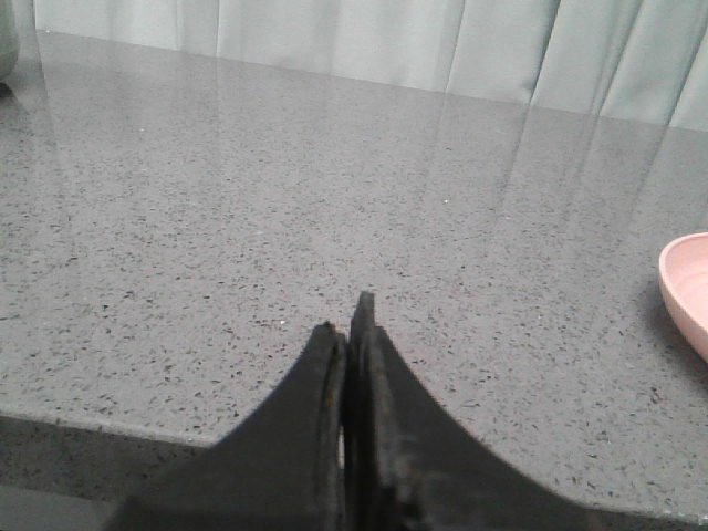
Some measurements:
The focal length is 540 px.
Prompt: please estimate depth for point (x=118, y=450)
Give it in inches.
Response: 7.2 inches

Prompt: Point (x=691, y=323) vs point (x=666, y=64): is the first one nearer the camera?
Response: yes

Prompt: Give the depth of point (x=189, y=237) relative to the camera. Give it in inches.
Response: 11.8 inches

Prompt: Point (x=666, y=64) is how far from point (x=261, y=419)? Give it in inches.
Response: 31.8 inches

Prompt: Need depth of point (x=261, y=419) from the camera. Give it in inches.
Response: 3.1 inches

